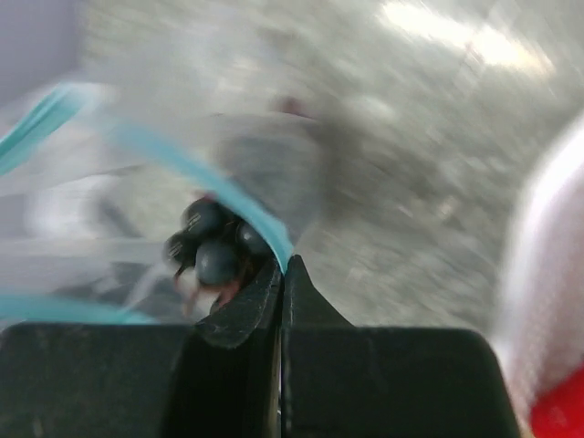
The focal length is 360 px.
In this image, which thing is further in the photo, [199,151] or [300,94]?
[199,151]

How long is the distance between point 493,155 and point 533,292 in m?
0.085

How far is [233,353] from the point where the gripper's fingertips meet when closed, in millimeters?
105

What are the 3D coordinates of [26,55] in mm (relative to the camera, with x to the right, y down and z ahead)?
(-377, -225, 492)

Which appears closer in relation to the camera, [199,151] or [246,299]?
[246,299]

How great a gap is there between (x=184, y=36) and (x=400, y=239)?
0.290 m

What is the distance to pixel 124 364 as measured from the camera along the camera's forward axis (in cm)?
3.2

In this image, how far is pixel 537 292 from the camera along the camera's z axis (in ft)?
0.686

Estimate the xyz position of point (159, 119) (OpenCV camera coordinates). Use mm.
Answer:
(-163, -115, 417)

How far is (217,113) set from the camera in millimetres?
353

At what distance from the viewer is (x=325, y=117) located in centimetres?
27.8

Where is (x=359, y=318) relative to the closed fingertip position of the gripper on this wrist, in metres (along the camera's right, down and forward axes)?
(0.056, 0.066, 0.152)

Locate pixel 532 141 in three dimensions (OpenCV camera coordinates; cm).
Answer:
(13.1, -4.2, 19.8)

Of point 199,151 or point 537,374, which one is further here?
point 199,151

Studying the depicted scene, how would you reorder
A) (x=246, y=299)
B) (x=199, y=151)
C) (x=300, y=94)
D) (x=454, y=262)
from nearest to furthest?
1. (x=246, y=299)
2. (x=454, y=262)
3. (x=300, y=94)
4. (x=199, y=151)

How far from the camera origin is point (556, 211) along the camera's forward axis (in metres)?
0.189

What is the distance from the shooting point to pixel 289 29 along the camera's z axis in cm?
28.0

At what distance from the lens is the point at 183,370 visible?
0.035m

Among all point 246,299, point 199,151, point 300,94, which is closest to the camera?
point 246,299

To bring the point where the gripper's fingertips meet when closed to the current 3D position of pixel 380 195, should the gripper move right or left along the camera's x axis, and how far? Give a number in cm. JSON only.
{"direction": "right", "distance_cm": 6.5}

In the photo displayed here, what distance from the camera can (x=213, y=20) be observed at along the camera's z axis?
329 millimetres

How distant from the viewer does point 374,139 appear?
0.257 metres

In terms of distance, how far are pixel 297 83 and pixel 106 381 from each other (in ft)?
0.933

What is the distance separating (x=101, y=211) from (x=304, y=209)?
0.380 metres

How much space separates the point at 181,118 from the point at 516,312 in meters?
0.356

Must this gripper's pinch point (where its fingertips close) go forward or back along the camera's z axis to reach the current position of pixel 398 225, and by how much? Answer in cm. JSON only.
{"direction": "forward", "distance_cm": 11.2}
